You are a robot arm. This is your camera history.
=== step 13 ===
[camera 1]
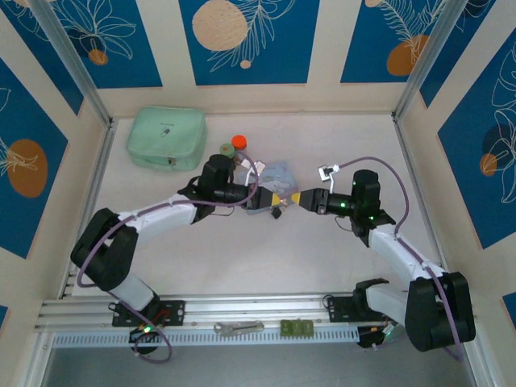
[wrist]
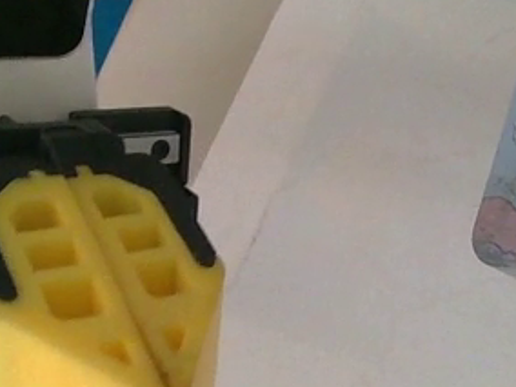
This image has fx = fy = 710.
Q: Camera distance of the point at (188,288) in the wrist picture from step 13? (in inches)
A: about 5.7 inches
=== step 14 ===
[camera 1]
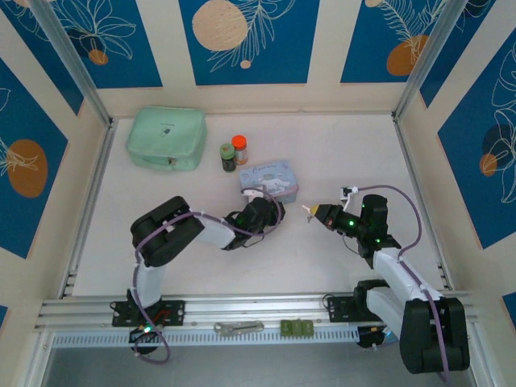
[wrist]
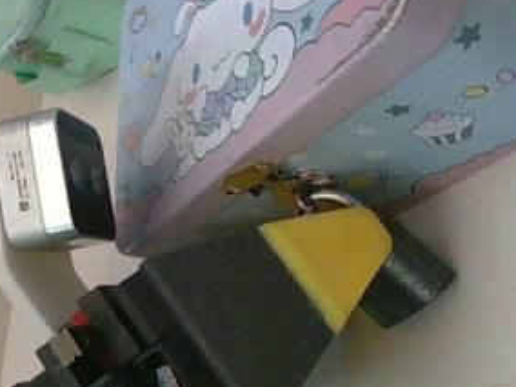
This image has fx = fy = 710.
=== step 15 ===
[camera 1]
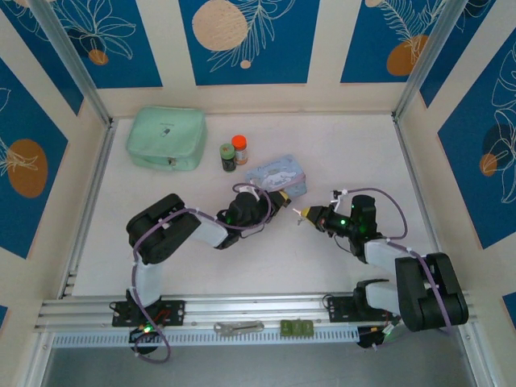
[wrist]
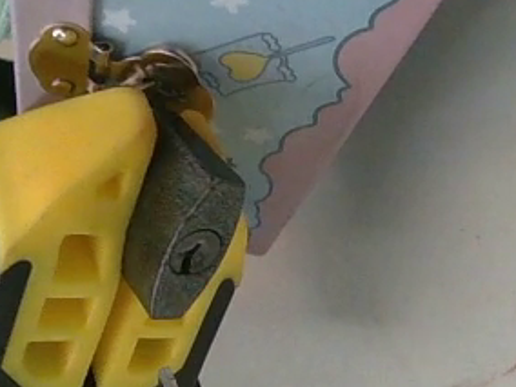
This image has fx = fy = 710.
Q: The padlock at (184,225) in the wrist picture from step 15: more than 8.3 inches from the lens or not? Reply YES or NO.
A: NO
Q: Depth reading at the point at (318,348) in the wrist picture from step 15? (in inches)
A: about 9.9 inches
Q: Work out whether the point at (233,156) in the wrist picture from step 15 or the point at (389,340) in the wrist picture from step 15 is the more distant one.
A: the point at (389,340) in the wrist picture from step 15
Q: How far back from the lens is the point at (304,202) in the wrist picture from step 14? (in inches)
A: about 8.4 inches
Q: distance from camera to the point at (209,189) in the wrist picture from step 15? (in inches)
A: about 4.9 inches
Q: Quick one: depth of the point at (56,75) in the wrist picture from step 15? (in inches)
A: about 5.8 inches
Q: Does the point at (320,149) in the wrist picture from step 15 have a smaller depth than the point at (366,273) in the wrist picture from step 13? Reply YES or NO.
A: YES
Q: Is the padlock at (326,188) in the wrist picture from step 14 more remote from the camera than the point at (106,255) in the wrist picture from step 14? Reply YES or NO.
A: NO
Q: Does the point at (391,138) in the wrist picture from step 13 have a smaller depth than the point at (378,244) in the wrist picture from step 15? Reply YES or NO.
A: NO
